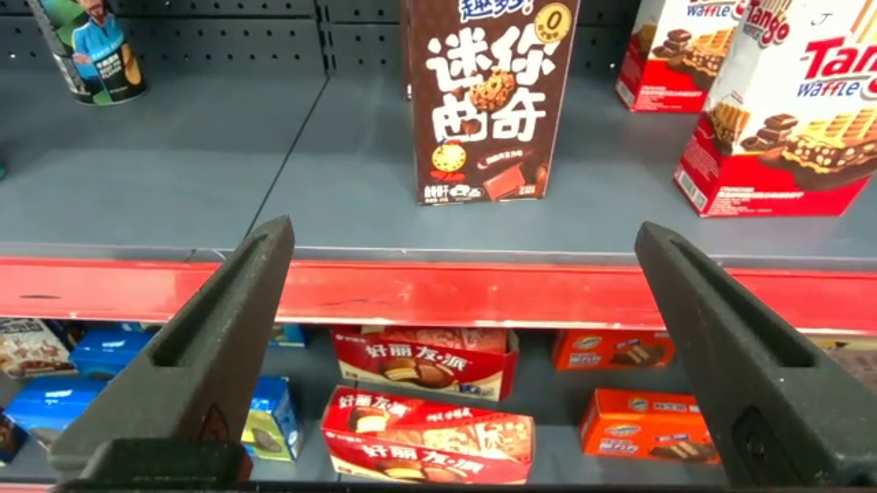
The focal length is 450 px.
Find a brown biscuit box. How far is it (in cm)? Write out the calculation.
Position in the image: (488, 95)
Edges: (413, 102), (561, 102)
Size in the image = 561 - 413 = 148 px
Real size ≈ 8.8 cm
Distance from the camera = focal length · real size / size in the image = 450 · 8.8 / 148 = 26.8 cm
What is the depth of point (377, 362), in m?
0.61
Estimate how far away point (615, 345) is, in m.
0.63
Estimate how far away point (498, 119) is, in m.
0.27
